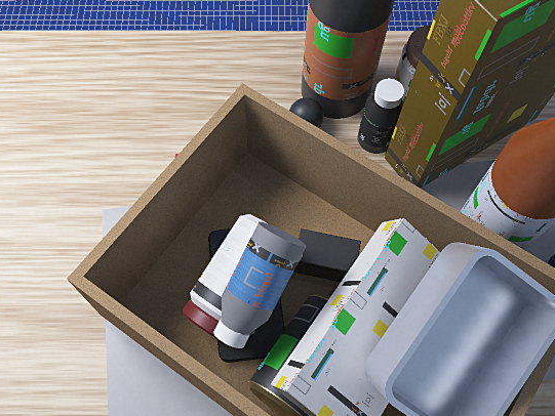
**Find the depth of the bin at 465,344.**
532 mm

**How far is the spot at 358,25 beyond the bottle at 256,283 as seen from the camera?**
89 mm

**distance camera the block at 326,255**
629 mm

**Depth ordering question: the spot at 487,240 in front of the spot at 355,123 relative to the camera? Write 1 for yes and 0 for no.**
1

**distance from camera to the spot at 333,118?**
750 mm

**How far does the camera sit from the spot at 538,280?**
556 mm

**Work out how far the spot at 126,242 is from the camera's viewpoint.**
572 mm

**Depth to the spot at 339,292, please.**
553 mm

